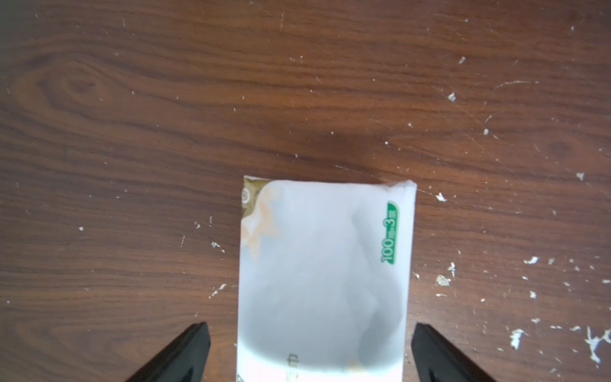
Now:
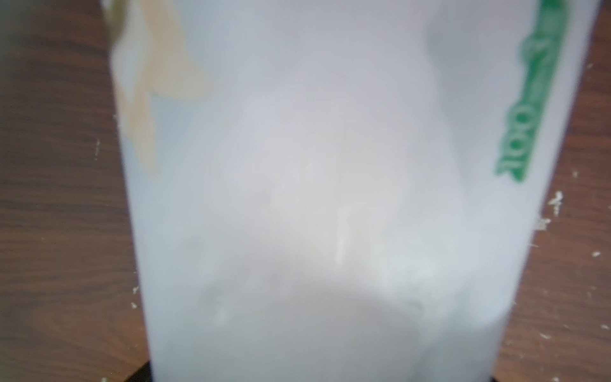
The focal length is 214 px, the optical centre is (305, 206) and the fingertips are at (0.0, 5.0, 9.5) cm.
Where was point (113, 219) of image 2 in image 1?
[186, 281]
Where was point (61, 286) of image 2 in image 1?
[146, 326]
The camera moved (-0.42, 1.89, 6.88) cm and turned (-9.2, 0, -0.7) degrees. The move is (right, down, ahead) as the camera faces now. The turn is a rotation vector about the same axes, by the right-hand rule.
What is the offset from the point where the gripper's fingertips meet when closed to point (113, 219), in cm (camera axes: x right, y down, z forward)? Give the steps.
In image 1: (186, 281)
Lens distortion: small
With the camera's turn undone = (186, 281) rotated by (9.2, 0, 0.7) degrees = (190, 243)
Disparity in x = 190 - 113 = 77 px
Pixels from centre = 190 - 305 = -115 px
Depth = (focal length * move right - pixels from centre * move ahead) / disparity = (214 * (-0.42) - (-115) * 6.88) / 77 = (-89.88 - (-791.2)) / 77 = 701.32 / 77 = 9.1 cm
Right of the camera = (x - centre x) * depth / focal length = (113 - 305) * 9.1 / 214 = -8.2 cm
Down from the camera = (y - centre y) * depth / focal length = (219 - 206) * 9.1 / 214 = 0.6 cm
Offset = (right, down, depth) - fingertips = (-8.2, 0.6, 9.1) - (0.0, 5.0, 9.5) = (-8.2, -4.4, -0.4) cm
Between the fingers? no
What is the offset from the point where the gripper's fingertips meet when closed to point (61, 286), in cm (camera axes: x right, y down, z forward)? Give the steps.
In image 1: (146, 326)
Lens distortion: small
With the camera's turn undone = (146, 326) rotated by (9.2, 0, 0.7) degrees = (156, 282)
Disparity in x = 156 - 61 = 95 px
Pixels from centre = 156 - 305 = -149 px
Depth = (focal length * move right - pixels from centre * move ahead) / disparity = (214 * (-0.42) - (-149) * 6.88) / 95 = (-89.88 - (-1025.12)) / 95 = 935.24 / 95 = 9.8 cm
Right of the camera: about -11.2 cm
Down from the camera: about 3.4 cm
Offset = (right, down, depth) - fingertips = (-11.2, 3.4, 9.8) - (0.0, 5.0, 9.5) = (-11.2, -1.6, 0.3) cm
Between the fingers? no
